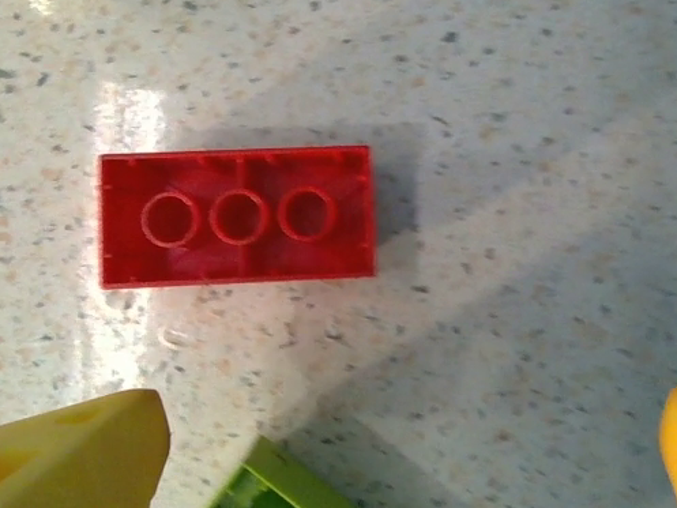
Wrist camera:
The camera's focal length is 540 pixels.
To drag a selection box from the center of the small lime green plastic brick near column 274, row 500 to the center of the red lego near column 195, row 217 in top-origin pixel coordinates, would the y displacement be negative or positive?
negative
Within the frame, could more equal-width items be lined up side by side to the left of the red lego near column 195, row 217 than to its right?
no
